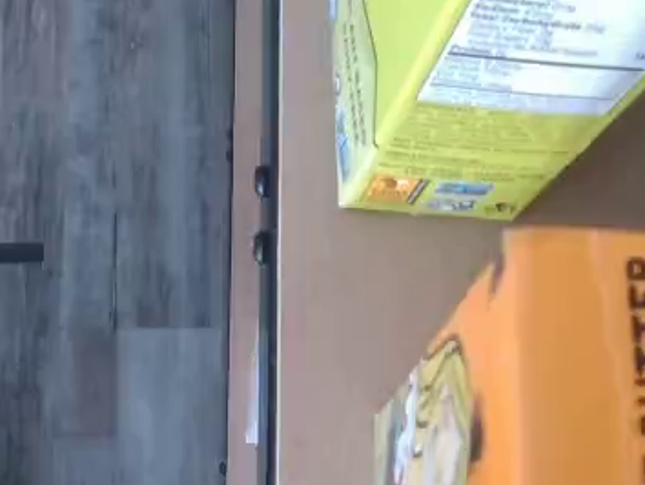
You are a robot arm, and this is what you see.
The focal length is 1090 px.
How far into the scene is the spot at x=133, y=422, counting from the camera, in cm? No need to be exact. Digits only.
98
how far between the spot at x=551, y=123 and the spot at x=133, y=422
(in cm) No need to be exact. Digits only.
80
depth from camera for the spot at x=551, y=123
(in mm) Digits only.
235
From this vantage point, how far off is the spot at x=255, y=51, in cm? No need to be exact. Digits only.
102
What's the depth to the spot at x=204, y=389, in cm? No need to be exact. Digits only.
99
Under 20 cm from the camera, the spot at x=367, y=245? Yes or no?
no
